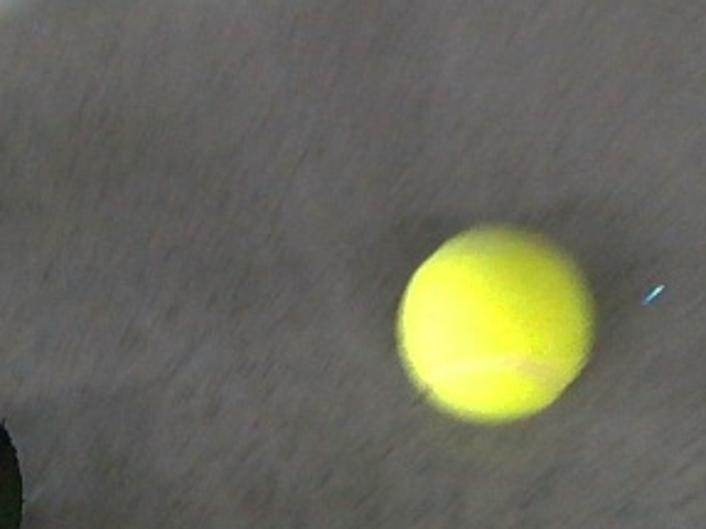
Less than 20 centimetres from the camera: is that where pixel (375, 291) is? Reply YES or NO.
NO
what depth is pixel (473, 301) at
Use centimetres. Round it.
About 32 centimetres from the camera.
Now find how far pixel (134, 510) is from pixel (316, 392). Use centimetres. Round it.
It's about 8 centimetres.
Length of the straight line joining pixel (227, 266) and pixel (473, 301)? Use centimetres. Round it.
That's roughly 13 centimetres.
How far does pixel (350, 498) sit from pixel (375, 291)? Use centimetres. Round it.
I'd say 8 centimetres.
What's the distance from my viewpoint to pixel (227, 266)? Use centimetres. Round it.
The camera is 41 centimetres from pixel (227, 266).
